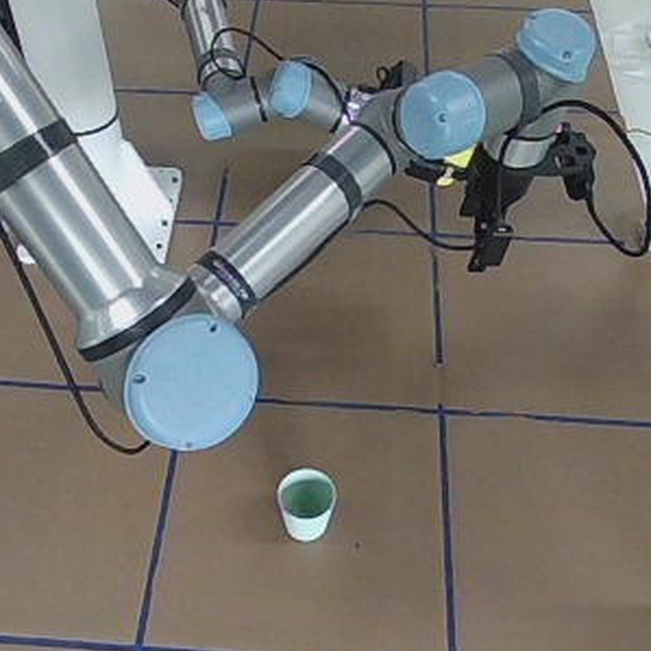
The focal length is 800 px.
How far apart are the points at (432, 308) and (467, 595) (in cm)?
51.7
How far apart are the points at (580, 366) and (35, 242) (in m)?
0.937
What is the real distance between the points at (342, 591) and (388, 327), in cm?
47.6
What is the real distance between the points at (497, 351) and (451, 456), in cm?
22.3
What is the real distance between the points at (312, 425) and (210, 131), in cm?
51.6
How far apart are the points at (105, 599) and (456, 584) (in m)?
0.465
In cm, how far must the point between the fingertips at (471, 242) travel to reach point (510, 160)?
18.8
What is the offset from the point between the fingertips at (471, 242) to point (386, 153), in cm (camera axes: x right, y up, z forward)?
-13.5, 5.3, -19.3
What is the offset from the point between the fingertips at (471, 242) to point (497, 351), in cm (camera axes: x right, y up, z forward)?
9.5, -12.3, 23.6
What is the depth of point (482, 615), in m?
1.048
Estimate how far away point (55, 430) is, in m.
1.218
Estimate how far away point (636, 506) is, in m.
1.144
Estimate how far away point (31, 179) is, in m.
0.610
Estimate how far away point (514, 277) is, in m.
1.403
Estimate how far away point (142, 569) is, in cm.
108.7
